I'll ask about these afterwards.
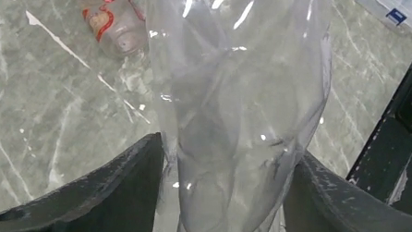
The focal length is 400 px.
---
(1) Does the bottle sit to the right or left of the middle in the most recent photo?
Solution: Left
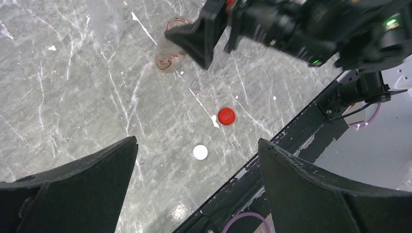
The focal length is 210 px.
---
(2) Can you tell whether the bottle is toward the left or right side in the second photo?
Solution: Left
